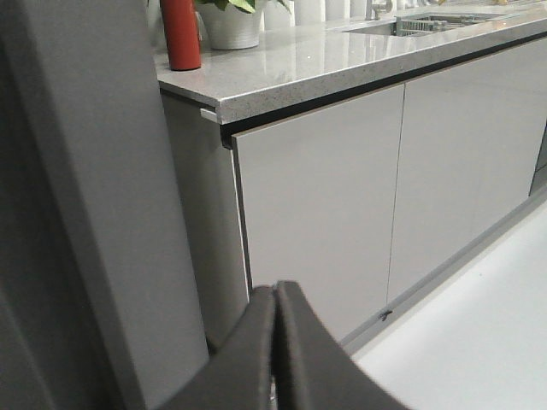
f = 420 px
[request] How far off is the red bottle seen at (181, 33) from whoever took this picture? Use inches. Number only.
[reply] 33.9
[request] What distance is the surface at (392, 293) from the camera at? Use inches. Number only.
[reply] 50.8
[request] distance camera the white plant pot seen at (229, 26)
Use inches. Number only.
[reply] 42.5
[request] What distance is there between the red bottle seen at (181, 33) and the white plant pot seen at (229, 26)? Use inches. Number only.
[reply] 9.9
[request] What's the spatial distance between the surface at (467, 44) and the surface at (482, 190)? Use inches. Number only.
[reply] 22.7
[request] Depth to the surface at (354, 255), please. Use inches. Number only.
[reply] 42.6
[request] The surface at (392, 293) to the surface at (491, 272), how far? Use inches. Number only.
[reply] 18.1
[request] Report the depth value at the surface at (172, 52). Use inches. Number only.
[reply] 34.9
